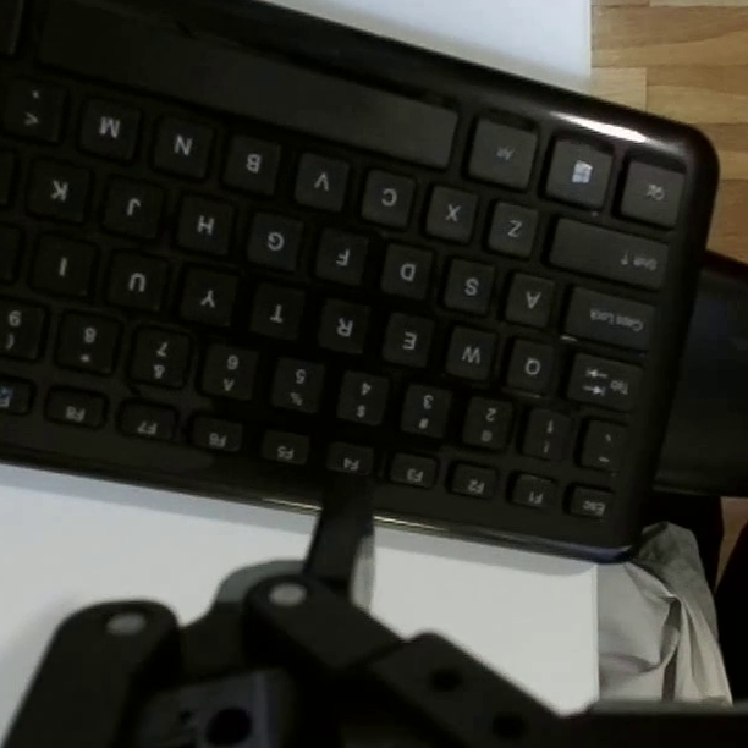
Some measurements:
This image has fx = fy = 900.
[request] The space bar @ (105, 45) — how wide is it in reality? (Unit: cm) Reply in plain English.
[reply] The span of the space bar @ (105, 45) from edge to edge is 1.7 centimetres.
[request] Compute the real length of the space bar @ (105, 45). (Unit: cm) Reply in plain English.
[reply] The object referred to as the space bar @ (105, 45) is roughly 11.0 centimetres long.
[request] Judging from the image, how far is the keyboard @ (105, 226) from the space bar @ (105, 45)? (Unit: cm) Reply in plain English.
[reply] The Euclidean distance from the keyboard @ (105, 226) to the space bar @ (105, 45) measures 4.7 centimetres.
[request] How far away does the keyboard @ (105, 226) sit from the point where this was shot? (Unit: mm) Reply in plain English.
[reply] In this image, the depth of the keyboard @ (105, 226) is roughly 239 millimetres.
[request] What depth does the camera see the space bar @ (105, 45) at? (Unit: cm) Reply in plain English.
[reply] The distance between the lens and the space bar @ (105, 45) is 23.4 centimetres.
